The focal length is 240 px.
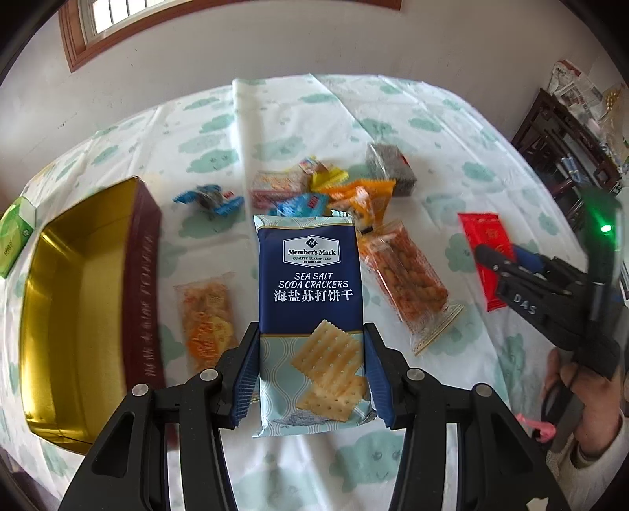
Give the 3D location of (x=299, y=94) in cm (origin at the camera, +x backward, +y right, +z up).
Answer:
(-34.8, -2.3, 30.5)

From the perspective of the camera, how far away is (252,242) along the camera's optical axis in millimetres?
204

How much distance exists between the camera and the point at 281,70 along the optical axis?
0.838 meters

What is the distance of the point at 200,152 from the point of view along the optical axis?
0.867ft

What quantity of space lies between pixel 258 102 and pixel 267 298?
1.219 feet

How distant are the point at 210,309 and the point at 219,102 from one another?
15.05 inches

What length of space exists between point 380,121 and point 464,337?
0.321 metres

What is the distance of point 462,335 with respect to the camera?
172 mm

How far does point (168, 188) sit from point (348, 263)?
0.237 m

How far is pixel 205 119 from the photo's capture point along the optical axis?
30.7cm

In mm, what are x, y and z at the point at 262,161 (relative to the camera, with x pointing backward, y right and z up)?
(-254, -58, 120)

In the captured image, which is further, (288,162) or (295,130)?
(295,130)

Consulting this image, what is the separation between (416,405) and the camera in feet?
0.203

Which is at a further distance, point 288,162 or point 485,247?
point 288,162

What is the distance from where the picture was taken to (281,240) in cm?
11.7

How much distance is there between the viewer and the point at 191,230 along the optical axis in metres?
0.208

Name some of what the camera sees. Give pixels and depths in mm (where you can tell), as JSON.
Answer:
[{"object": "gold tin", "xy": [85, 299]}, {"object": "cracker pack", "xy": [311, 315], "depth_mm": 108}]

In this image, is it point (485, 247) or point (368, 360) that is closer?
point (368, 360)
